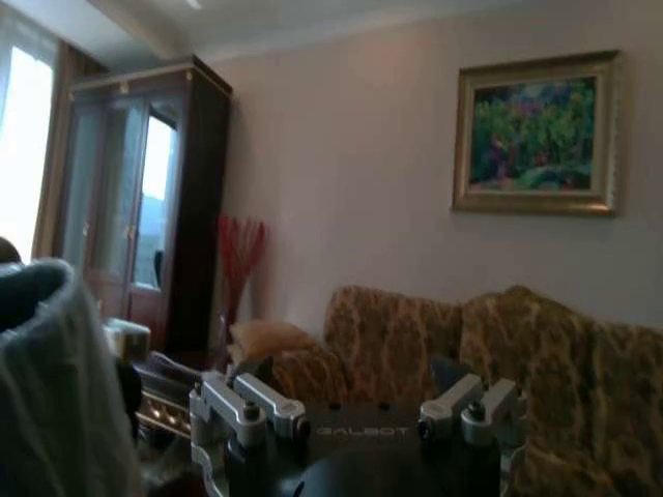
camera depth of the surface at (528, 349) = 5.0 ft
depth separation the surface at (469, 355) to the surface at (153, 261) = 2.7 ft
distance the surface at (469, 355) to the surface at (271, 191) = 5.4 ft
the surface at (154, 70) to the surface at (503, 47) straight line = 8.0 ft
